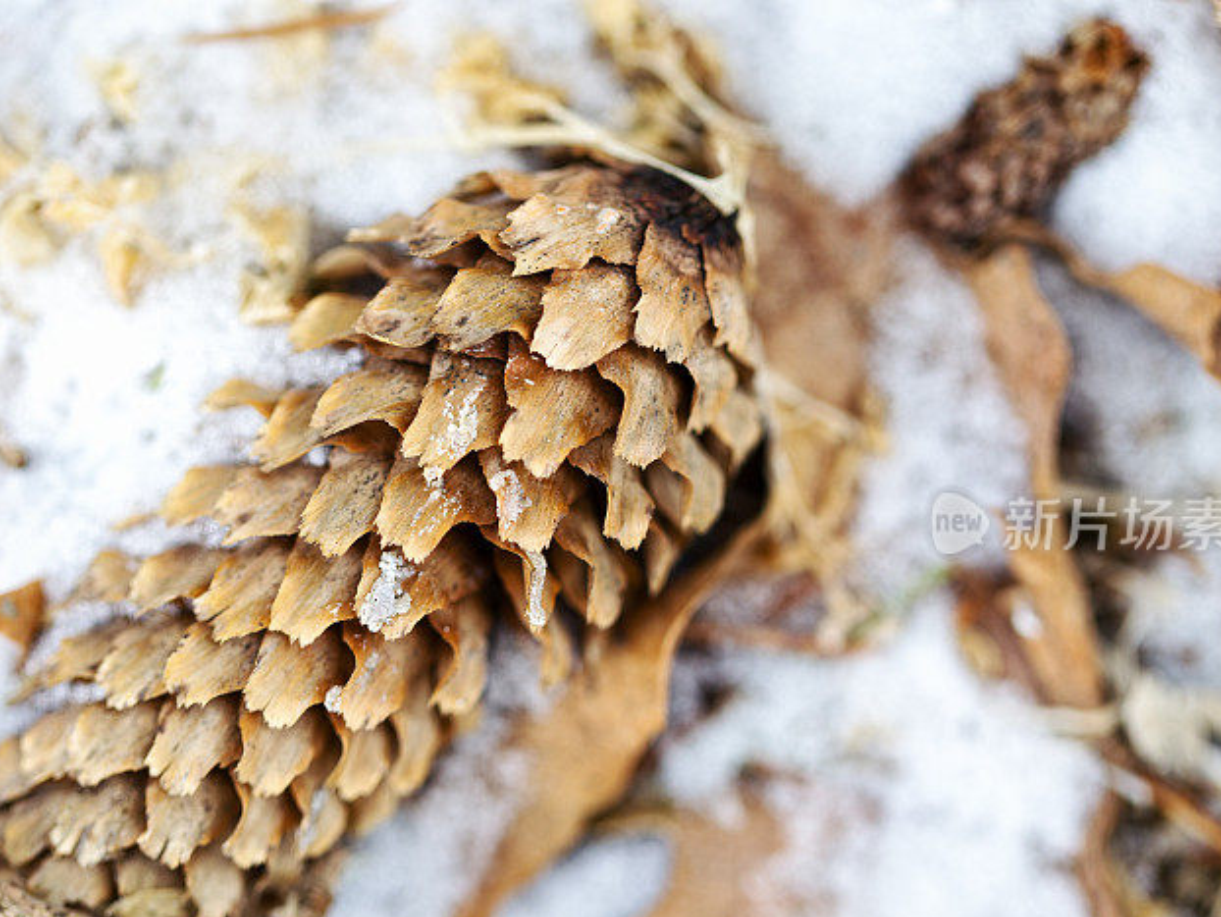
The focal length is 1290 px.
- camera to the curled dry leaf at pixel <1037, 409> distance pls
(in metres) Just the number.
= 0.144
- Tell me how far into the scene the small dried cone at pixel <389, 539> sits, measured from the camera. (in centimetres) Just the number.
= 10.4
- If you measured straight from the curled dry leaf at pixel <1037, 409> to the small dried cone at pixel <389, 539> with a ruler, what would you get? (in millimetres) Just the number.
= 78
